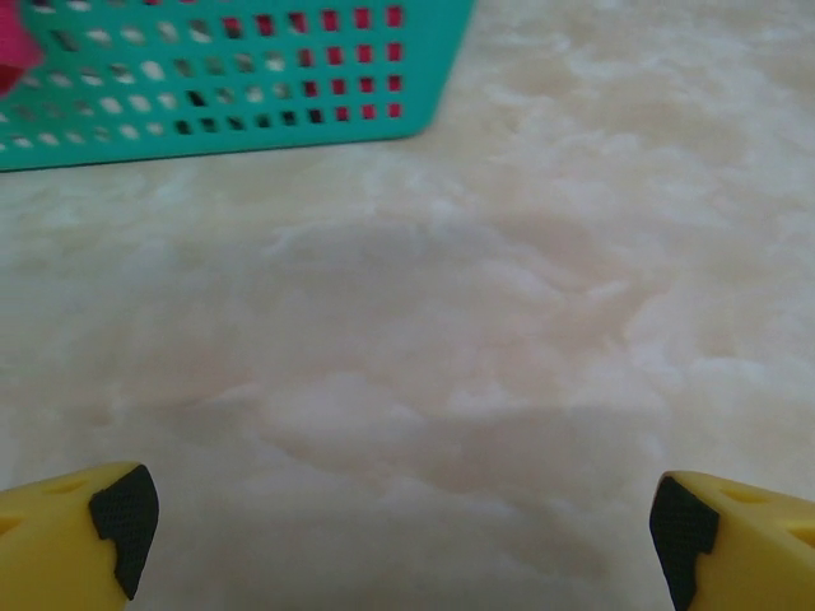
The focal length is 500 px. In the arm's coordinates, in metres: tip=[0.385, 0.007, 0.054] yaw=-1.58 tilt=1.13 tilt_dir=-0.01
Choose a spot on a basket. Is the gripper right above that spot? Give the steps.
Basket: pixel (231, 77)
Going straight down, the gripper lands at: (401, 545)
Error right in the image ≈ -0.061 m
Error up in the image ≈ 0.141 m
Image right, in the arm's axes = (cos(yaw), sin(yaw)) = (cos(-1.58), sin(-1.58)) = (-0.009, -1.000)
Image up, in the arm's axes = (-sin(yaw), cos(yaw)) = (1.000, -0.009)
Move = error right × image right + error up × image up = -0.061 × (-0.009, -1.000) + 0.141 × (1.000, -0.009) = (0.142, 0.060) m
New position = tip + move = (0.385, 0.007) + (0.142, 0.060) = (0.527, 0.067) m
Length of the move = √(0.142² + 0.060²) = 0.154 m
Lined up (within 0.02 m)? 0.154 ≥ 0.02, so no
